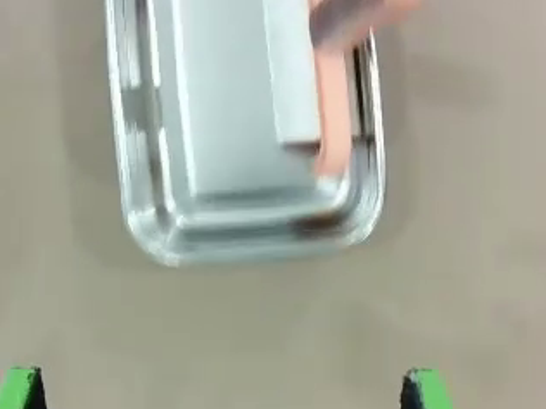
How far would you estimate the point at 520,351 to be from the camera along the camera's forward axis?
360 millimetres

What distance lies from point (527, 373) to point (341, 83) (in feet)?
0.717

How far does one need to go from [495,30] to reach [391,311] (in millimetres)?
177

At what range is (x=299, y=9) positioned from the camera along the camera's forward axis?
30.1 cm

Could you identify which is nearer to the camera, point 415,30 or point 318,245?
point 318,245

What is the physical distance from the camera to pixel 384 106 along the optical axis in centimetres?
35.0

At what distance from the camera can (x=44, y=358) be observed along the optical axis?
358mm

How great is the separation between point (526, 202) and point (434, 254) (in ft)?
0.213

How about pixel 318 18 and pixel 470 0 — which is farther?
pixel 470 0

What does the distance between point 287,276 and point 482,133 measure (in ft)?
0.463

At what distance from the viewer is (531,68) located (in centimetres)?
34.9

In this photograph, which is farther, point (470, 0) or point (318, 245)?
point (470, 0)

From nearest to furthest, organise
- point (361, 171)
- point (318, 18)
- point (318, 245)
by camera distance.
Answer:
point (318, 18) < point (318, 245) < point (361, 171)

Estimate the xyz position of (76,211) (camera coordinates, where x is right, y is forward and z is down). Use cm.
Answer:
(-11.4, 35.2, 0.4)

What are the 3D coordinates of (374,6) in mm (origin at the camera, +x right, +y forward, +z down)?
(33, 195, -64)

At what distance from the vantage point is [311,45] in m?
0.287

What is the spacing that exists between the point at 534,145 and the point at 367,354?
6.28 inches

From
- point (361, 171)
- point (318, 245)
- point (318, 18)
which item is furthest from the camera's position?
point (361, 171)

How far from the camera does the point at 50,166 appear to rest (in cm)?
35.0

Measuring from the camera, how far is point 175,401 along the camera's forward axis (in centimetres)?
36.0

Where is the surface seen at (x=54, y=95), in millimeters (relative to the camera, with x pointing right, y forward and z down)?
(-127, 348, -65)

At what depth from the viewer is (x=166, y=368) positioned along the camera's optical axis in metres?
0.359

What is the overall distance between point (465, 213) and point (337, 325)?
3.90 inches
